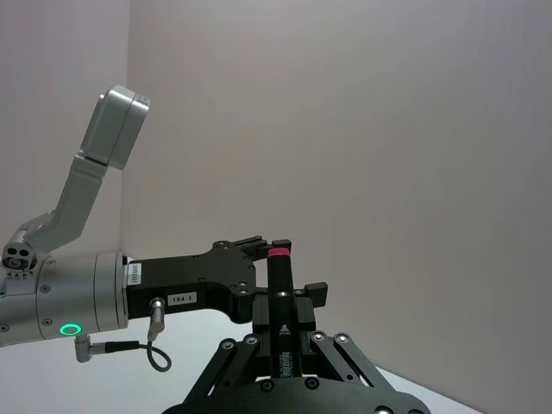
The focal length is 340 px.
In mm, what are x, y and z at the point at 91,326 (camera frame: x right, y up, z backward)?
(-127, -83, -235)

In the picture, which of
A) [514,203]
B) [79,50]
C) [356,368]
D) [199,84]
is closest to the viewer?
[356,368]

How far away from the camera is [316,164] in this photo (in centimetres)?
51.3

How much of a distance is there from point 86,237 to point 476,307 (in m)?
0.855

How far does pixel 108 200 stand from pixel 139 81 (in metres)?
0.317

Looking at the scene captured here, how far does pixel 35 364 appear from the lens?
445 millimetres

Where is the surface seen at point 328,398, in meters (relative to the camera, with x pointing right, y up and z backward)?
(0.016, -0.058, -0.101)

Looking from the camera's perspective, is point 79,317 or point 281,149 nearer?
point 79,317

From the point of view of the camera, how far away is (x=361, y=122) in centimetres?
46.1

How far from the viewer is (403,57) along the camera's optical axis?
0.420 meters

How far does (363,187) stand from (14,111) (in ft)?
2.388

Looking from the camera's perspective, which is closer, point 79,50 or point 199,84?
point 199,84

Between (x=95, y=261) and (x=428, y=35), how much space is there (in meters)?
0.425

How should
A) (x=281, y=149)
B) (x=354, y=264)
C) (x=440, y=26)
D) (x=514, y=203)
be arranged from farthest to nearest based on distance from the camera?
(x=281, y=149) > (x=354, y=264) > (x=440, y=26) > (x=514, y=203)

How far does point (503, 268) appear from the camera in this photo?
36.6 cm

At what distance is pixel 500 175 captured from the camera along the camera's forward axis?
362 millimetres

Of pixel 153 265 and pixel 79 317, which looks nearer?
pixel 79 317

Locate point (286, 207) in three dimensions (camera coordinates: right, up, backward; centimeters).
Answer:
(2.1, 0.0, -55.7)

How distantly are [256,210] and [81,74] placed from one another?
0.560 meters

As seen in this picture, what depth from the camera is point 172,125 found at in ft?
2.488

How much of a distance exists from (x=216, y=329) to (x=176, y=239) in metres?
0.282

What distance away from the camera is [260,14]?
57.0 cm

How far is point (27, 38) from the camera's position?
70.0 centimetres
